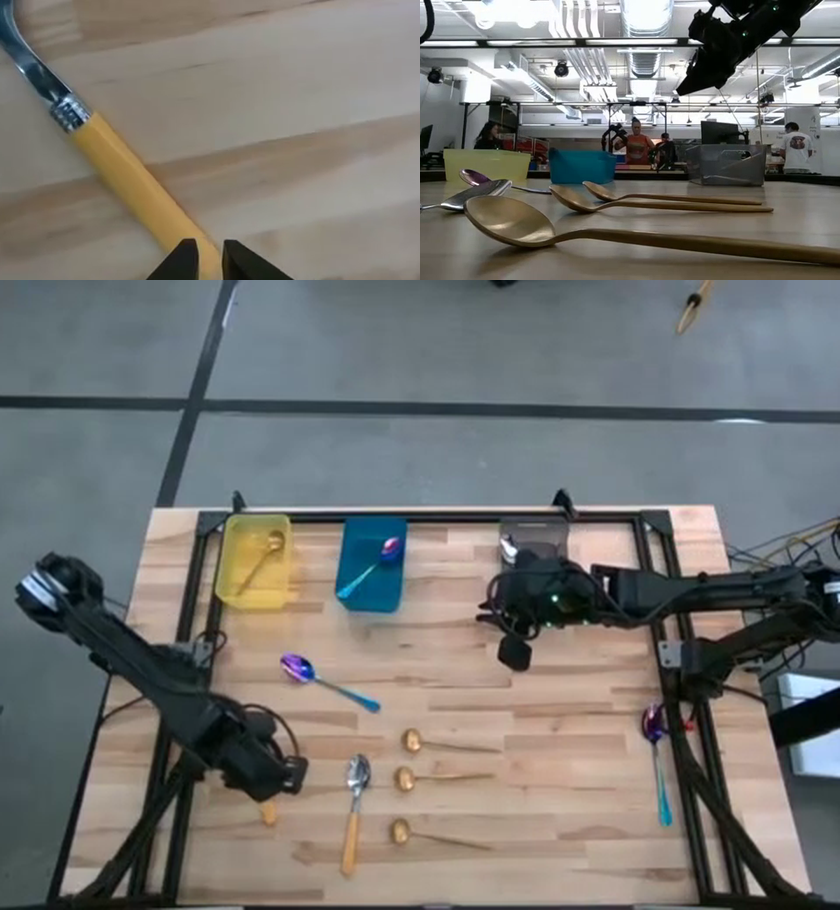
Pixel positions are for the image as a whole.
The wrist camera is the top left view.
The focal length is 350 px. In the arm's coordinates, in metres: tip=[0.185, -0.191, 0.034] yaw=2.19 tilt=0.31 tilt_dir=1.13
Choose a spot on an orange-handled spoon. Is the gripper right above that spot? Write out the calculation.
Orange-handled spoon: at (80, 123)
Where the gripper would land: (188, 181)
Gap right in the image ≈ -0.037 m
Gap up in the image ≈ 0.029 m
Image right, in the arm's axes = (cos(yaw), sin(yaw)) = (cos(2.19), sin(2.19)) = (-0.580, 0.814)
Image up, in the arm's axes = (-sin(yaw), cos(yaw)) = (-0.814, -0.580)
Move = gap right * image right + gap up * image up = -0.037 * (-0.580, 0.814) + 0.029 * (-0.814, -0.580) = (-0.002, -0.047) m
Goal = tip + move = (0.185, -0.191) + (-0.002, -0.047) = (0.183, -0.238) m
Distance to move = sqrt((-0.002)^2 + (-0.047)^2) = 0.047 m
Lined up (within 0.02 m)? 0.047 >= 0.02, so no
